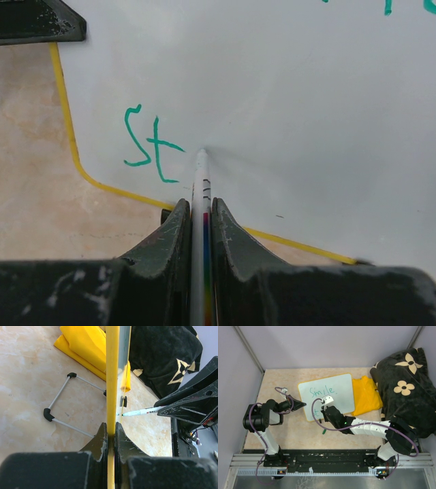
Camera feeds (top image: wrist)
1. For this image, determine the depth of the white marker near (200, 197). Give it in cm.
About 14.1 cm.
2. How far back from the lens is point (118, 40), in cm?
About 17.9 cm.
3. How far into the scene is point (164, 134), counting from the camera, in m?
About 0.213 m.
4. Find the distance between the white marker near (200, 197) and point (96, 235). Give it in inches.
About 6.8 in.
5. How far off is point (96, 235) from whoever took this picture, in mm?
About 268 mm.
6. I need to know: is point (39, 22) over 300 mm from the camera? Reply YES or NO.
NO.
